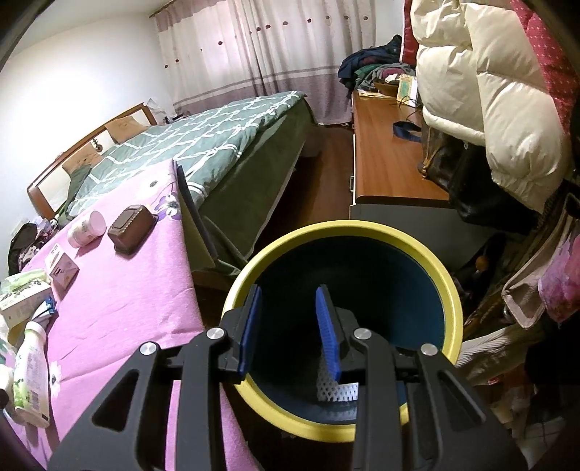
Input: What's the depth to point (351, 234)?
Output: 26.5 centimeters
Input: Point (136, 155) — depth?
Output: 153.1 centimeters
Input: Find the depth of point (136, 230).
Output: 23.9 centimeters
Input: From where this photo was taken, how far away is point (434, 316)?
Output: 19.0 centimeters
Input: How far back from the lens is point (131, 297)?
Output: 18.3 centimeters
